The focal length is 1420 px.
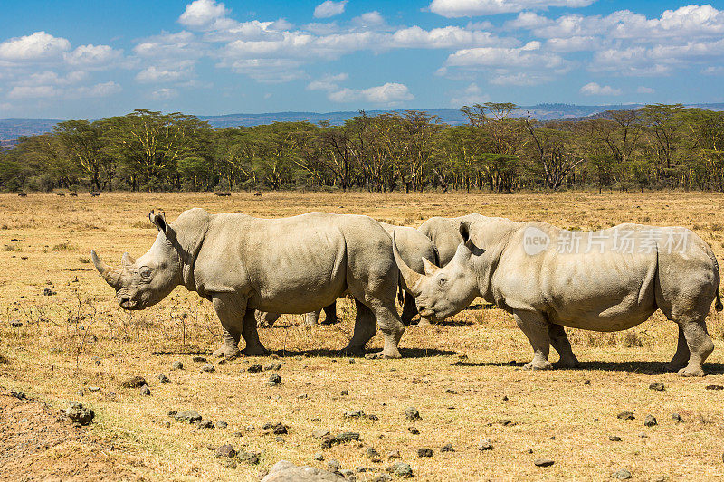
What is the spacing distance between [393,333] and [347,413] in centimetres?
582

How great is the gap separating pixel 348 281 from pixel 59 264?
851 inches

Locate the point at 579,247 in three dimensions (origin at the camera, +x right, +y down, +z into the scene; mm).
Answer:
(2587, 75, 16828)

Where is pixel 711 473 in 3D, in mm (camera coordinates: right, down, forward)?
(2546, 1693, 10305)

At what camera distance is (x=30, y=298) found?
2861cm

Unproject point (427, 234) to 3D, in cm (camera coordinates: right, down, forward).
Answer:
(127, -12, 2739)

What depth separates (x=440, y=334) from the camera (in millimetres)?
23062

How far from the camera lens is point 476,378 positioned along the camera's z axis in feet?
54.4

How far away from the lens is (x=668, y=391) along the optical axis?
14.7m

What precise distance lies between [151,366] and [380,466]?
7.47m

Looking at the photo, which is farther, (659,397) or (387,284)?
(387,284)

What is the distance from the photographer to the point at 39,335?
2148 centimetres

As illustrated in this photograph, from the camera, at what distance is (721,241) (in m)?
47.3

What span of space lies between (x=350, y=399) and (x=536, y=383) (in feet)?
7.40

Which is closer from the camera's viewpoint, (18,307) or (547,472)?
(547,472)

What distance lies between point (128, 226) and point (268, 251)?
4511 centimetres

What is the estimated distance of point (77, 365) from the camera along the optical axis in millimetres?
17109

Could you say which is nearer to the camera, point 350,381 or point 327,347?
point 350,381

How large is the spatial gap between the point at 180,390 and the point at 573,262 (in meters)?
4.78

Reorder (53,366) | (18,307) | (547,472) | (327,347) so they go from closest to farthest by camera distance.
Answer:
(547,472)
(53,366)
(327,347)
(18,307)

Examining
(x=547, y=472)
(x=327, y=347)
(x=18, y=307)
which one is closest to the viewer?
(x=547, y=472)

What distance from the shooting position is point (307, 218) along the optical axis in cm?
1980

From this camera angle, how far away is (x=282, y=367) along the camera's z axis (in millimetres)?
18062
